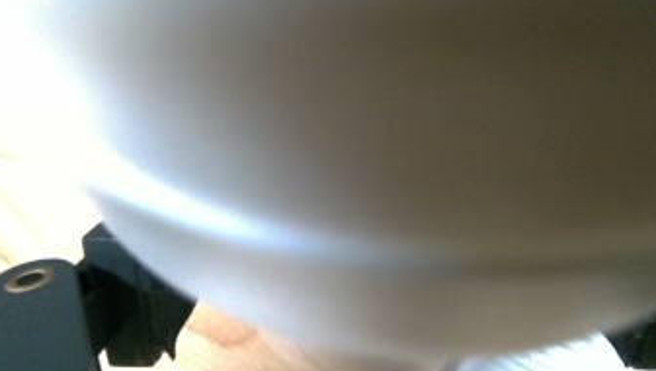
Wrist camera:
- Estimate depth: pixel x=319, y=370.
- 11.5 centimetres
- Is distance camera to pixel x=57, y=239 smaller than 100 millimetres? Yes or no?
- no
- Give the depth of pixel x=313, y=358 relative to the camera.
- 11.4 centimetres
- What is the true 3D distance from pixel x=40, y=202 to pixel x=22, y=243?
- 1.7 centimetres
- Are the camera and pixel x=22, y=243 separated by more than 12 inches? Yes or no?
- no
